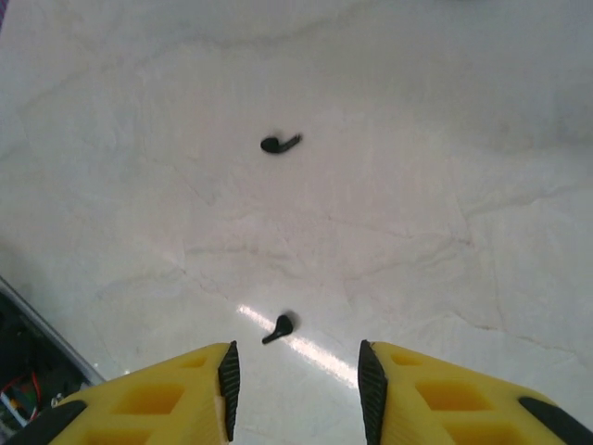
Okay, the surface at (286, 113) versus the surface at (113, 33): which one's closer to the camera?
surface at (286, 113)
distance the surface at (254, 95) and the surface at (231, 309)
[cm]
18.3
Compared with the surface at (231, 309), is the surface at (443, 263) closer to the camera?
Yep.
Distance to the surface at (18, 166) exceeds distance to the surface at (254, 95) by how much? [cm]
14.7
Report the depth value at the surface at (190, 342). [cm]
32.8
